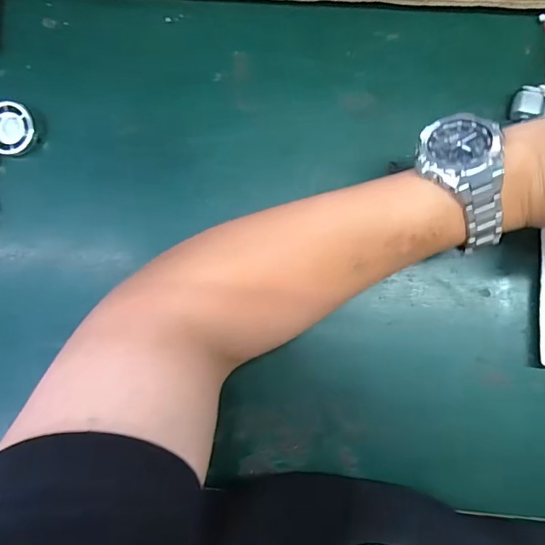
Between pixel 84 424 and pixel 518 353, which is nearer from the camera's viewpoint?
pixel 84 424

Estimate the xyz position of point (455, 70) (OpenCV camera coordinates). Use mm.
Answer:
(142, -156, 334)

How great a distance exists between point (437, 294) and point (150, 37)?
29.9 centimetres

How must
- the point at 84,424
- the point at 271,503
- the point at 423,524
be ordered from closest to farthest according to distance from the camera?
the point at 84,424
the point at 271,503
the point at 423,524

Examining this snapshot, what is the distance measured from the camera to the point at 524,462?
302 millimetres

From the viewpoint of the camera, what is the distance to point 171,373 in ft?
0.70

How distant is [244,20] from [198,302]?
0.23 metres

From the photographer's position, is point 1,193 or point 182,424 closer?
point 182,424

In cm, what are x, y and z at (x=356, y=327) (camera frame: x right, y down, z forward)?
(6.2, 4.1, 31.4)

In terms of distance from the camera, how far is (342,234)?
0.836 feet

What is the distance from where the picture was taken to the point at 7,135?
1.073 feet

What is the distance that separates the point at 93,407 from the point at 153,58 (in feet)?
0.90

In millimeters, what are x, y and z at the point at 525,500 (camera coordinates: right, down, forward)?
(178, 160, 300)

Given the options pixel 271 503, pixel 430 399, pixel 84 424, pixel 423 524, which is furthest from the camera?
pixel 430 399

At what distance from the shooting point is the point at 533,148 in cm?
24.6

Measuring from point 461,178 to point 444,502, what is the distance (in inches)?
8.70

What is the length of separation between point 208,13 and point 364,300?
0.828ft

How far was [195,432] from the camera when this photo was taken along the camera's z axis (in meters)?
0.21

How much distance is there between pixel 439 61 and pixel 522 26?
0.213ft

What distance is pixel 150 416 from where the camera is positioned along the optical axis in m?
0.20

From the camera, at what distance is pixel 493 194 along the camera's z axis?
242 mm

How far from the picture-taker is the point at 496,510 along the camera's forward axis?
297mm
